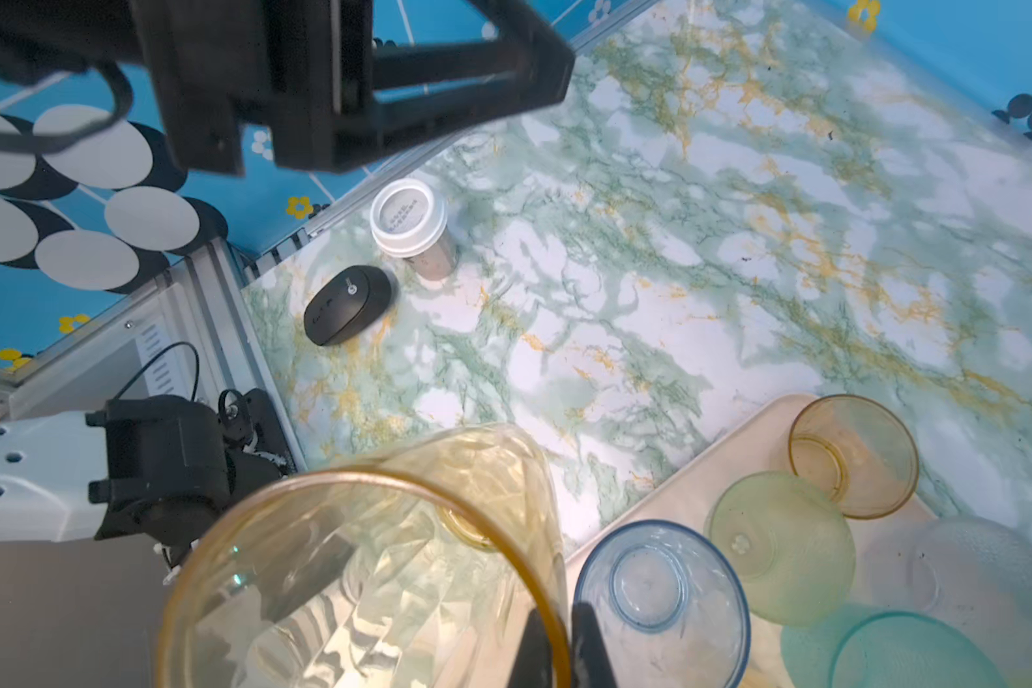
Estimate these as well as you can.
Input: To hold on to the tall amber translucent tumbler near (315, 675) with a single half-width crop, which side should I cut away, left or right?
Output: right
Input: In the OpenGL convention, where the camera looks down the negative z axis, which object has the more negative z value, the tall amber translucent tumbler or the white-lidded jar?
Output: the white-lidded jar
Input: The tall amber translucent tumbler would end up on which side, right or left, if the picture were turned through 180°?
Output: right
